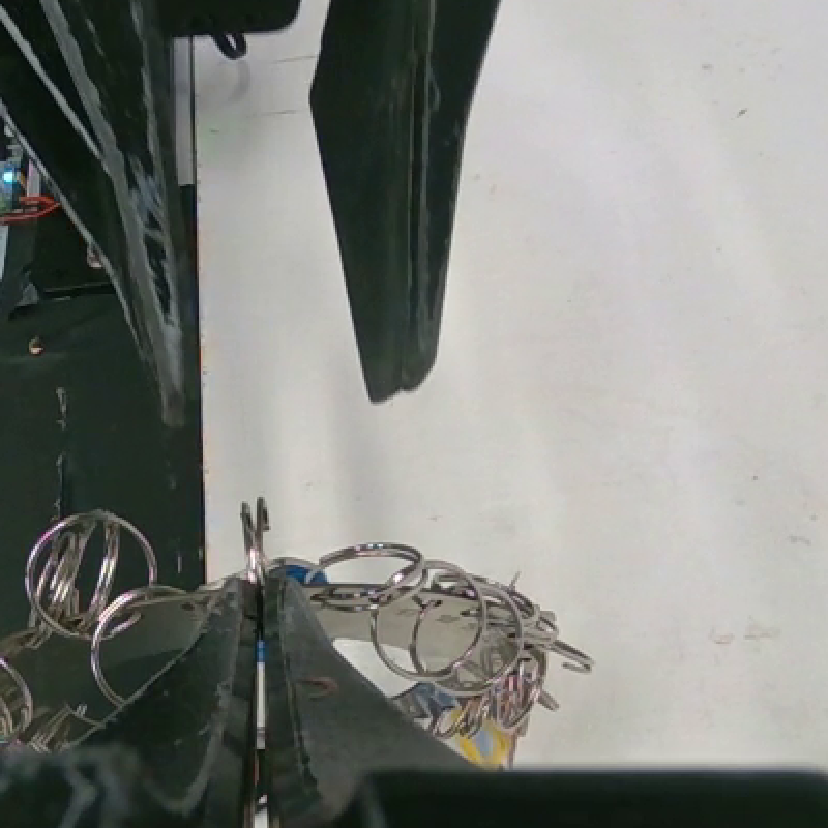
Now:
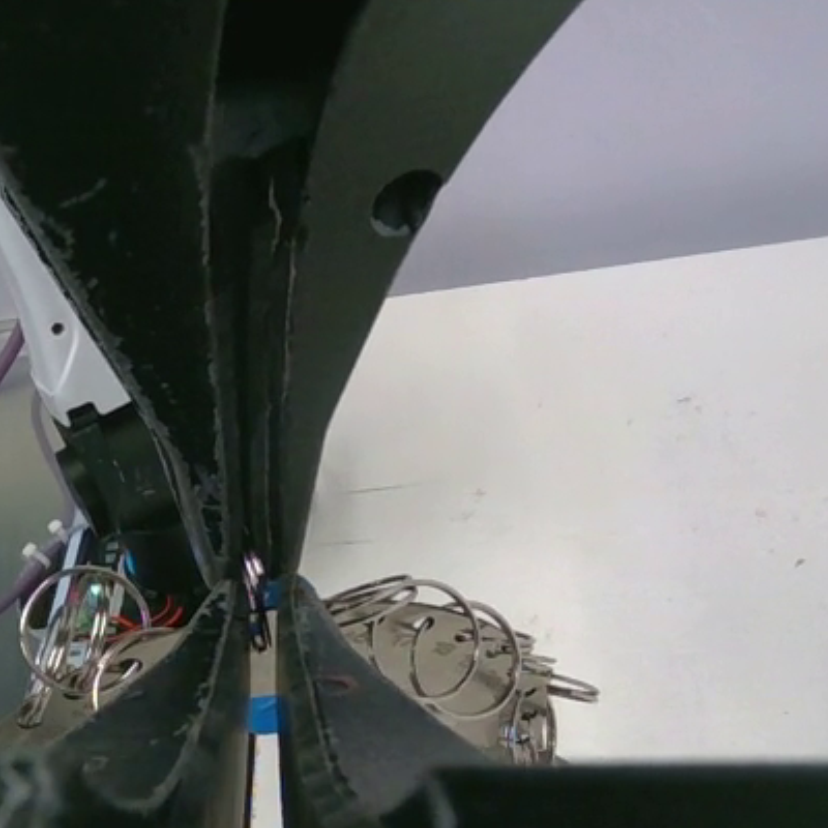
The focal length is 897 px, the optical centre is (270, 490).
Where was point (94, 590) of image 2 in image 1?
[5, 179]
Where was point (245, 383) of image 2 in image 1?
moved
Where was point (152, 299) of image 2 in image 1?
moved
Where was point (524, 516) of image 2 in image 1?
hidden
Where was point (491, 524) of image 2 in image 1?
hidden
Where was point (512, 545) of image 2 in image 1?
hidden
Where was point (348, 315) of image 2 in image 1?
moved
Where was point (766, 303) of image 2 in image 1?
out of view
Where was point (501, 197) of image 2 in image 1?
out of view
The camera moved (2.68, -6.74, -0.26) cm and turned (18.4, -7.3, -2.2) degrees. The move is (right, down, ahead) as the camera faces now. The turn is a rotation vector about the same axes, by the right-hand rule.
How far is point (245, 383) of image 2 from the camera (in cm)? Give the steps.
In image 1: it moved, so can't triangulate
Depth by eye ≈ 11.2 cm
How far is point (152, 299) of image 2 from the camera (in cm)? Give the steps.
In image 1: it moved, so can't triangulate
Depth by eye ≈ 9.5 cm
